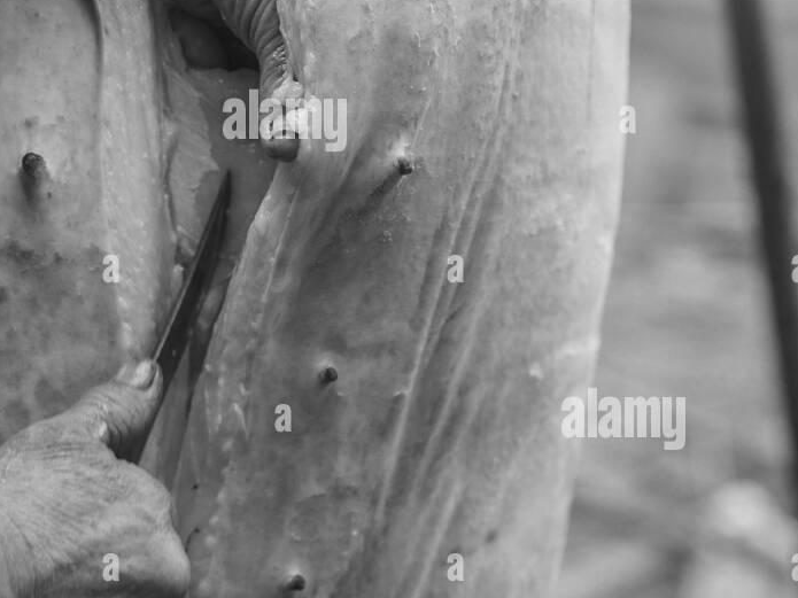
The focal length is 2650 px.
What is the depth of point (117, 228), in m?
1.044
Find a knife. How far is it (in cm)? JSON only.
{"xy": [193, 290], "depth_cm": 106.1}
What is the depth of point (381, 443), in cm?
106.1
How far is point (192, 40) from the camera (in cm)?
108.8
